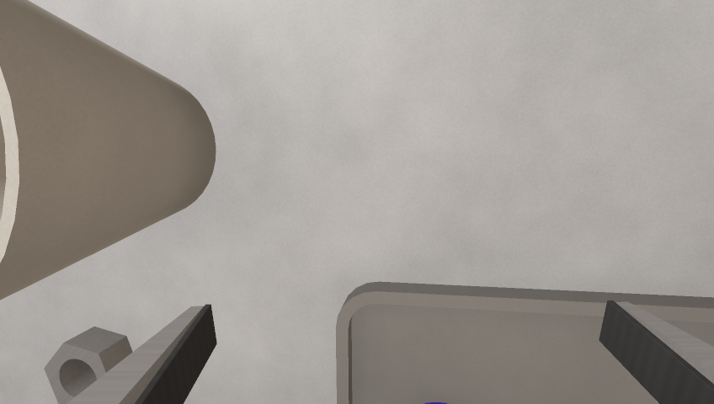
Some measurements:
Distance of the cup at pixel (86, 146) from the lens?
a) 166 millimeters
b) 612 millimeters
c) 87 millimeters
d) 319 millimeters

c)

What's the camera's distance to the nut at pixel (89, 350)?
a) 113 millimeters
b) 168 millimeters

b)

Give me the range from the camera to pixel (288, 283).
a) 55 millimeters
b) 95 millimeters
c) 31 millimeters
d) 167 millimeters

d)

Work out how far pixel (663, 300) is from the camera's viewpoint.
a) 247 millimeters
b) 138 millimeters

b)

